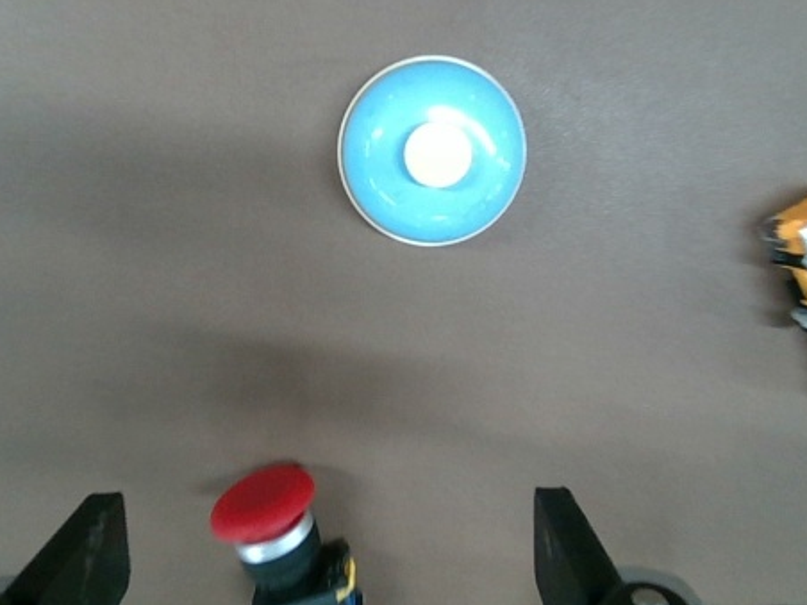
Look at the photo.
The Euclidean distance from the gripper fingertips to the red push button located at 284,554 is nine centimetres.
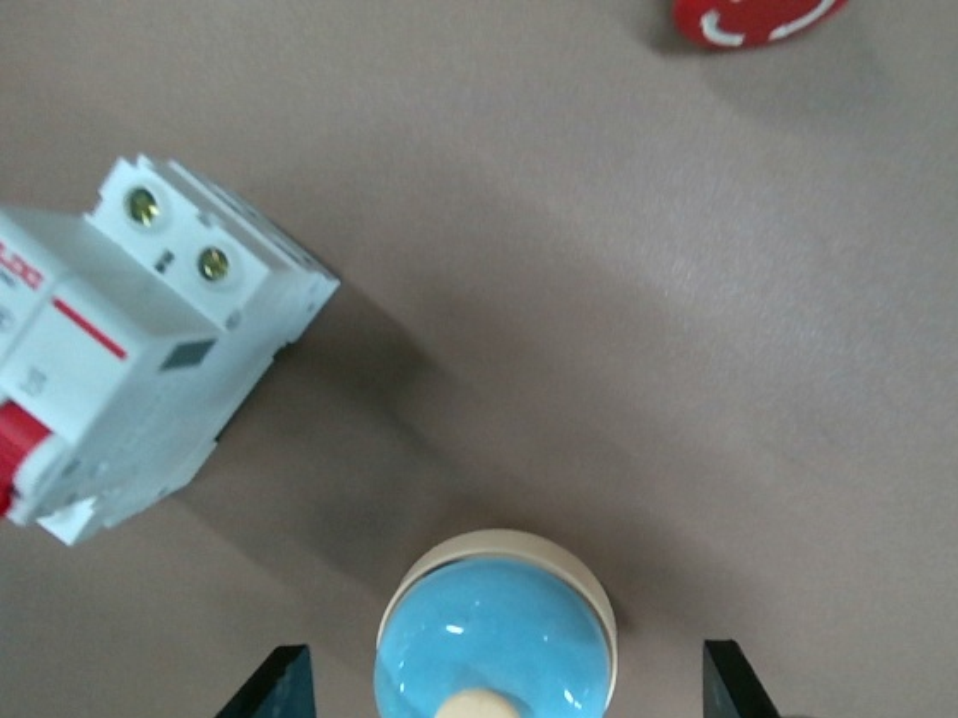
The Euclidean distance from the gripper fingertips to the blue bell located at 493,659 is two centimetres.
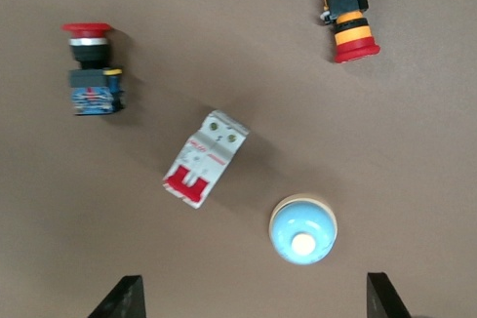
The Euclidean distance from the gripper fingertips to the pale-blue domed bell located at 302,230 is seventeen centimetres.
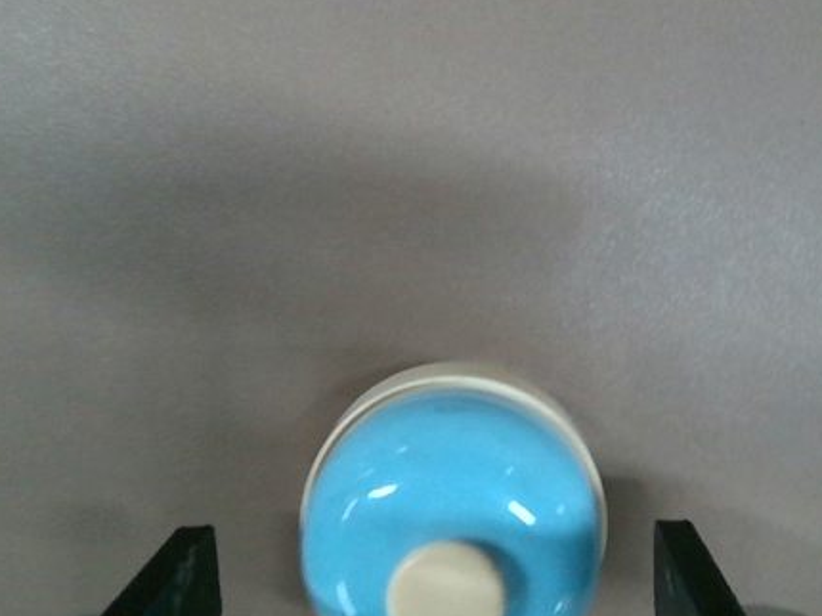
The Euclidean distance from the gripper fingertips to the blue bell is four centimetres.
